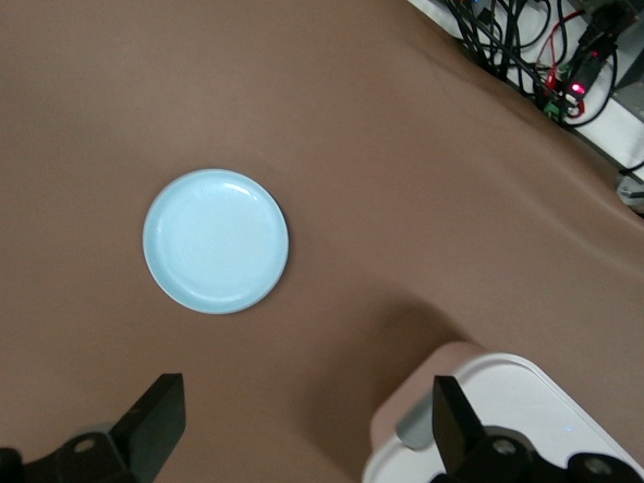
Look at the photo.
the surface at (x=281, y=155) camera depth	0.564 meters
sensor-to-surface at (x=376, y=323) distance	0.578 meters
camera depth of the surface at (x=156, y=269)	0.557 meters
